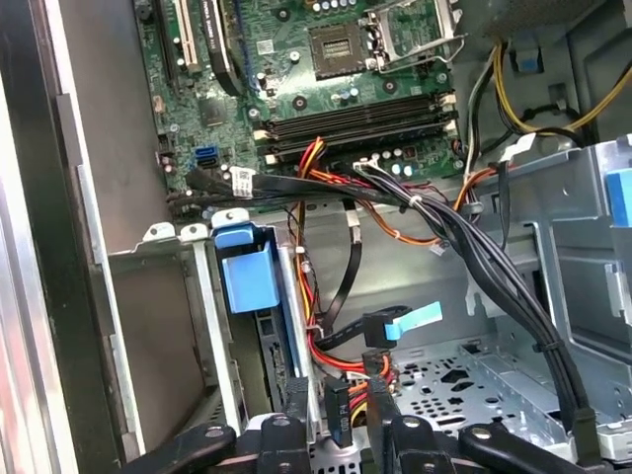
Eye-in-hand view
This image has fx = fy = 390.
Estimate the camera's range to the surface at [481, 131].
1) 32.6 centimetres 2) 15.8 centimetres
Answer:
1
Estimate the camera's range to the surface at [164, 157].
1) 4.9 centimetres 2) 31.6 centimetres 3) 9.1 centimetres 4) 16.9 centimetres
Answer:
2
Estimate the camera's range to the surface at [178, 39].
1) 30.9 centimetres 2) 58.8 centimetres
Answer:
1
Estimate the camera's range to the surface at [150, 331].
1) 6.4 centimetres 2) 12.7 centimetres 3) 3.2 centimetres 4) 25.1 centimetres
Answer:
4
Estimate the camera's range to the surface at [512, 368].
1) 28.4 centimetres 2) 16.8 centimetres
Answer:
1
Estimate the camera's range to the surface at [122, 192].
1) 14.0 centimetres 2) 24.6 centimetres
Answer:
2
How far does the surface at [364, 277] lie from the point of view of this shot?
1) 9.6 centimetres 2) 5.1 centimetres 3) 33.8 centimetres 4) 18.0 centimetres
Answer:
3
